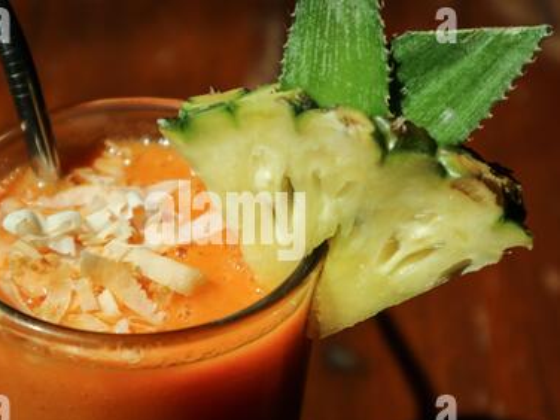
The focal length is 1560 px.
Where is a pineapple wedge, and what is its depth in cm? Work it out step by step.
Pixel: (353, 195)
Edges: (163, 121), (529, 246)
Apparent span = √((529 − 163)² + (246 − 121)²) = 387 px
True span ≈ 8.0 cm
Depth = focal length × true span ÷ apparent span = 1560 × 8.0 ÷ 387 = 32.2 cm
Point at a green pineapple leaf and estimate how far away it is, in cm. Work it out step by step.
Pixel: (460, 76)
Edges: (402, 105), (550, 32)
Apparent span = √((550 − 402)² + (105 − 32)²) = 165 px
True span ≈ 3.5 cm
Depth = focal length × true span ÷ apparent span = 1560 × 3.5 ÷ 165 = 33.1 cm
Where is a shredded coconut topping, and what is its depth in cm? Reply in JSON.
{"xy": [90, 249], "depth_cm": 34.5}
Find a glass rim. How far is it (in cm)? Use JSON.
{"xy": [73, 332], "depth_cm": 31.8}
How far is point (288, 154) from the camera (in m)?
0.32
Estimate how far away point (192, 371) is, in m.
0.33
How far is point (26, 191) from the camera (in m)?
0.38
